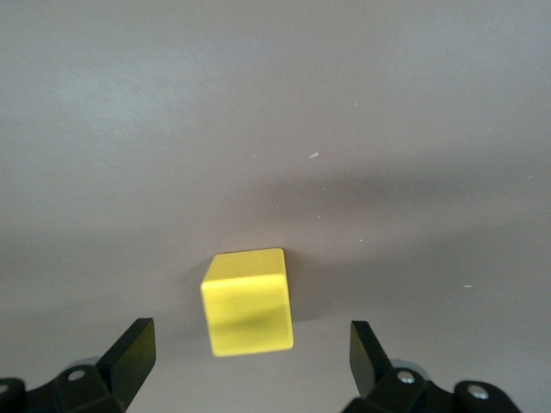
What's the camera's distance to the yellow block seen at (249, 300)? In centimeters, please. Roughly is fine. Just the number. 19
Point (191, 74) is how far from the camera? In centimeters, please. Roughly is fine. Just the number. 21
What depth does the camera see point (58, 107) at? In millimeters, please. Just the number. 216
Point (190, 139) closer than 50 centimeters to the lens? yes
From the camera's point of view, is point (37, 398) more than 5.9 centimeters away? yes
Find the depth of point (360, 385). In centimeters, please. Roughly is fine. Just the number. 13
